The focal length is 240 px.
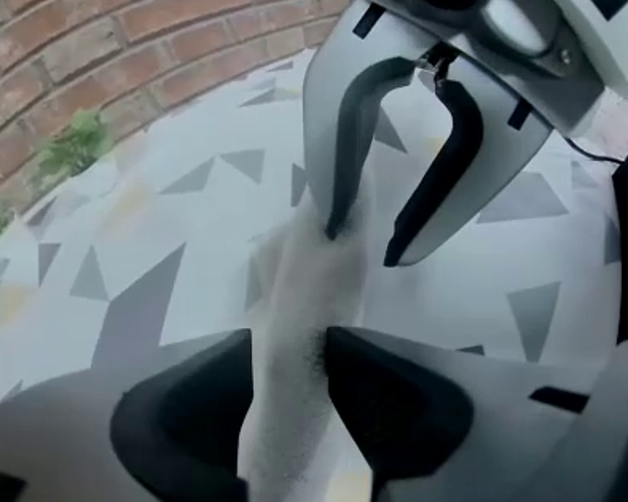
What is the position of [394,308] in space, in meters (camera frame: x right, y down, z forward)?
(0.052, 0.038, 0.154)

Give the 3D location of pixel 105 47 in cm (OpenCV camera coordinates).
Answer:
(-28.4, -27.2, 18.3)

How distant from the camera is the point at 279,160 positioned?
0.772 feet

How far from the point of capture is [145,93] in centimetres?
27.0

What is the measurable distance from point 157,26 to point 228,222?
338 millimetres

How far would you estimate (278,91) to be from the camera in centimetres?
32.5

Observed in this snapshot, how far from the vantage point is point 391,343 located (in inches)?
3.05

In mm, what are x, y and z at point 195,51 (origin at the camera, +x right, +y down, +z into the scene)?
(-191, -322, 280)

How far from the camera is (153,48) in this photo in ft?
0.766

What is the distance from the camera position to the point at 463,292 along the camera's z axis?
15.4cm

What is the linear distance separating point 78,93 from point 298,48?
0.438 meters

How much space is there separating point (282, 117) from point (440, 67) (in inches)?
9.84

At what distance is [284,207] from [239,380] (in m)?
0.144

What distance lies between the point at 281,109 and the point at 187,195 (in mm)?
182

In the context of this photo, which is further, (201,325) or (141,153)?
(141,153)

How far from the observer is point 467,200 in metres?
0.094

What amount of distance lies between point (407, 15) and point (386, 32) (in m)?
0.010

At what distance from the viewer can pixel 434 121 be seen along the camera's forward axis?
25.9 centimetres

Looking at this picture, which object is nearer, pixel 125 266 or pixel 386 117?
pixel 125 266

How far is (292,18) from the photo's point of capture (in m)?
0.352

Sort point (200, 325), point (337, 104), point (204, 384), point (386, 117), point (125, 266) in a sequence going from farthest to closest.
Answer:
point (386, 117) → point (125, 266) → point (200, 325) → point (337, 104) → point (204, 384)

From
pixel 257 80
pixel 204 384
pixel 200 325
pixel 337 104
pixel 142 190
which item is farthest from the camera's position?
pixel 257 80
